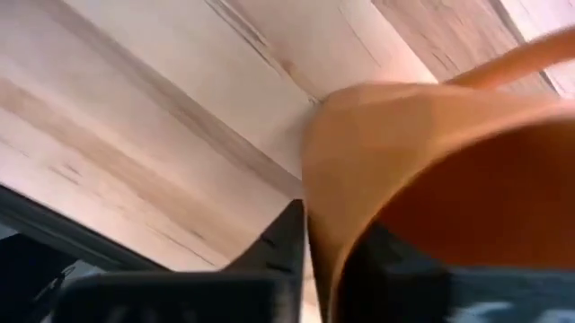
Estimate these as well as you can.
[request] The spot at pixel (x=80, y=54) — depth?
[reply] I'd say 12.5 cm.
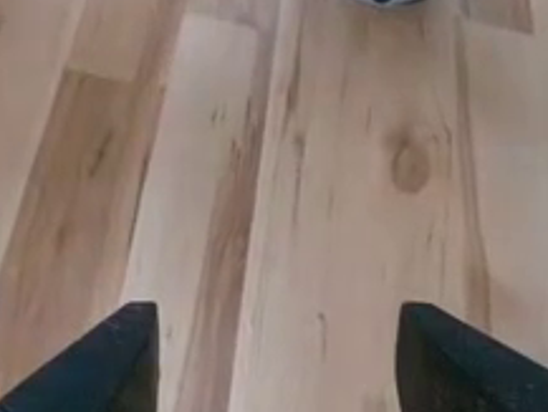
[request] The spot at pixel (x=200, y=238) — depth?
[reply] I'd say 31.3 cm.
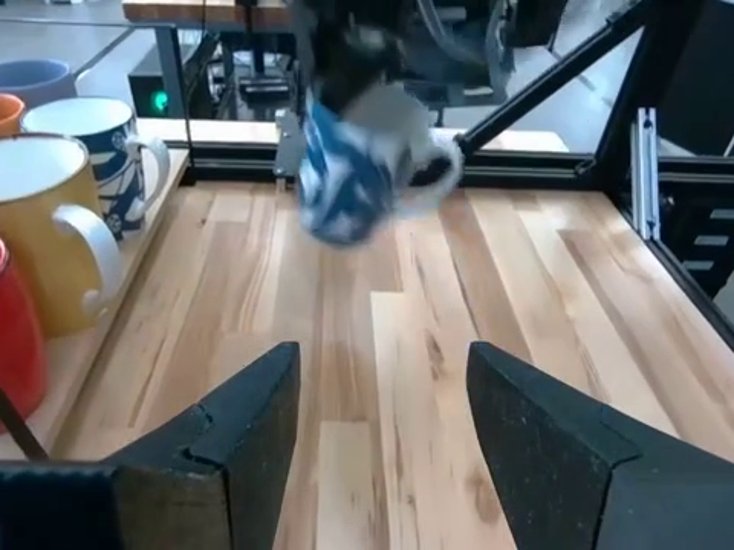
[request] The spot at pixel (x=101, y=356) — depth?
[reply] I'd say 38.8 cm.
